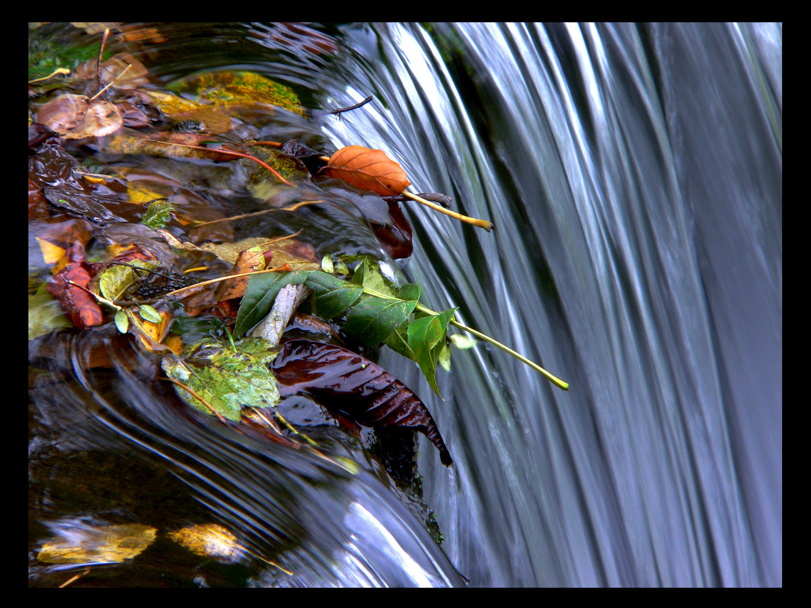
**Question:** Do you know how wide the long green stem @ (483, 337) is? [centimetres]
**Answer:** 0.4 centimetres, roughly.

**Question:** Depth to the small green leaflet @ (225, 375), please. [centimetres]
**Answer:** Its depth is about 39.6 centimetres.

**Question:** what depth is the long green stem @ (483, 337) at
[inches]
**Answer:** It's 17.8 inches away.

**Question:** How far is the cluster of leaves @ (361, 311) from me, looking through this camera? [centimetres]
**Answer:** I'd say 43.3 centimetres.

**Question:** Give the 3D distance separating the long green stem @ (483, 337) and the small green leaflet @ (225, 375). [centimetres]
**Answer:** ~19.9 centimetres

